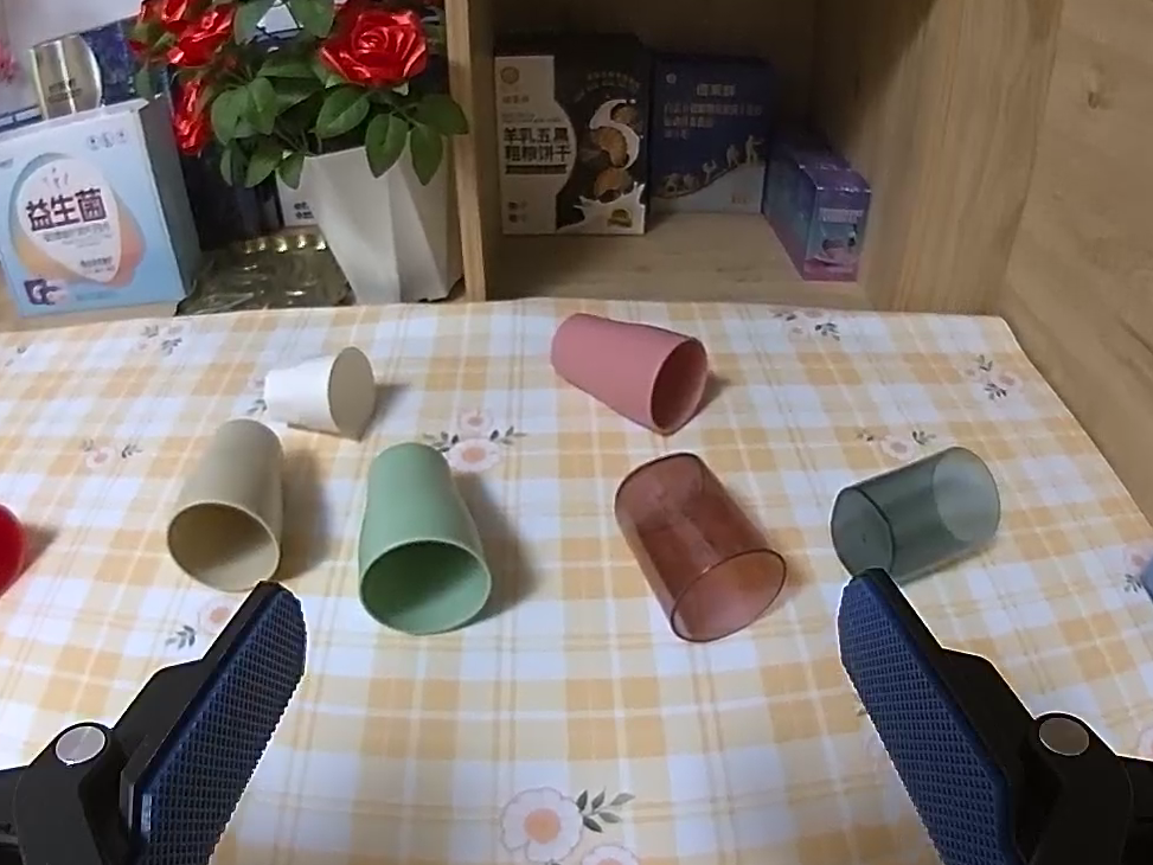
Suppose each object is pasted where the other one was. Is the beige cup at (237, 533) now to the right or left of the green cup at (435, 587)?
=> right
Suppose the boxed product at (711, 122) and the red cup at (646, 373) were shifted, keeping their distances from the camera, so it looked straight through both. Which would be in front, the red cup at (646, 373) or the boxed product?
=> the red cup
Treated as a south-up map, would the red cup at (646, 373) lie to the north of the boxed product?
=> yes
Using top-left origin pixel coordinates, which of the beige cup at (237, 533) or the boxed product has the minimum vertical coordinate?
=> the boxed product
Which direction would be a mistaken instruction for sliding from the green cup at (435, 587) over to the red cup at (646, 373) in this image, left or right?
=> left
Suppose a fan blew on the beige cup at (237, 533) from the side that faces away from the centre of the picture. Which way would it get pushed, right or left?
=> right
